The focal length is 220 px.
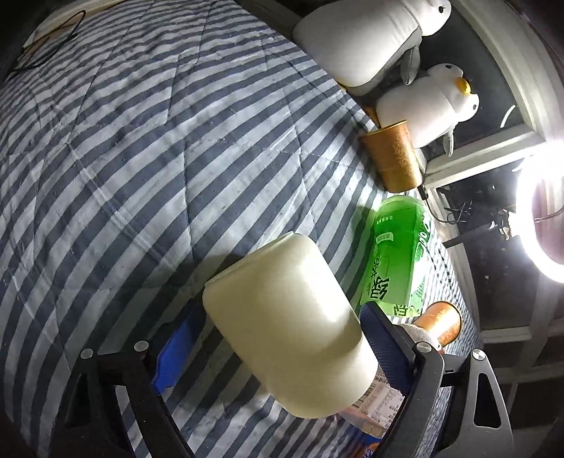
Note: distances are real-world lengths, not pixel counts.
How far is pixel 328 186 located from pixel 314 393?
180 mm

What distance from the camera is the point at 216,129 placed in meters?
0.155

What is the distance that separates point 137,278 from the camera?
0.357 ft

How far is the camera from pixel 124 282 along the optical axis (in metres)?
0.104

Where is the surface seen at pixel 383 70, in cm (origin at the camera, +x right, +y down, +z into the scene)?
(16.1, -27.4, 24.1)

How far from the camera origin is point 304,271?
9.7 cm

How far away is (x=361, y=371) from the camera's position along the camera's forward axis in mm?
95

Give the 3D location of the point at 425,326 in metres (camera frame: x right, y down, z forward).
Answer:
(0.181, 0.110, 0.217)

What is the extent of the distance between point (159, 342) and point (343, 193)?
20.8 centimetres

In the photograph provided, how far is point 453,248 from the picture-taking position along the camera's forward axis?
1.476 ft

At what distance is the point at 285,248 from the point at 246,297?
29mm

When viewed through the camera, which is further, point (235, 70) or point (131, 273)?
point (235, 70)

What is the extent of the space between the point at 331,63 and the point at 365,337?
35.7 cm

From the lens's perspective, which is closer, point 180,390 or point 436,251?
point 180,390

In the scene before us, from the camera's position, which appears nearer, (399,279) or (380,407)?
(380,407)

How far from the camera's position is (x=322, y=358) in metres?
0.092

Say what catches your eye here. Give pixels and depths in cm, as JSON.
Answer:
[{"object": "cream plastic cup", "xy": [292, 327], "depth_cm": 9.2}, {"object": "green bottle", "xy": [396, 257], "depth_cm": 18.1}]

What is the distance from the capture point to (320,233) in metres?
0.192
